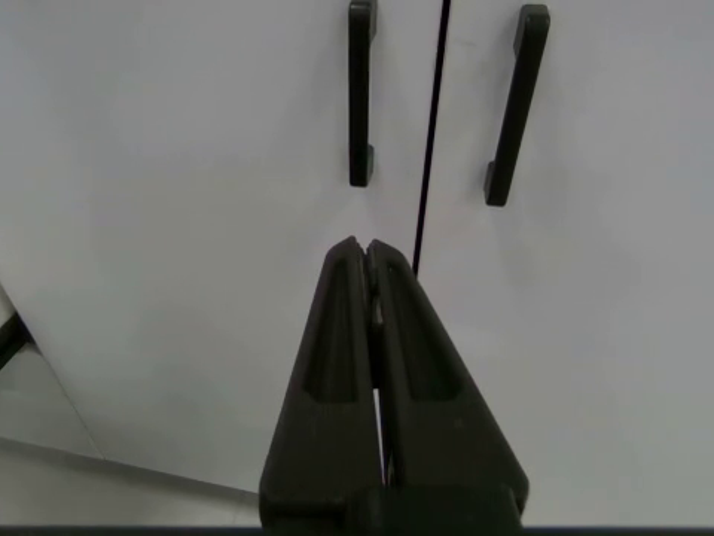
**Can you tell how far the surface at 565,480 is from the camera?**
45 cm.

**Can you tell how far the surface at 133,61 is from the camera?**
25 cm.

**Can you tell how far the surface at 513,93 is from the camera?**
21 cm.

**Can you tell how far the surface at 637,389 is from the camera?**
35 cm.

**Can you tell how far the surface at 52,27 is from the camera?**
25 cm.

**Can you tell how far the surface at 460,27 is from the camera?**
22 cm.

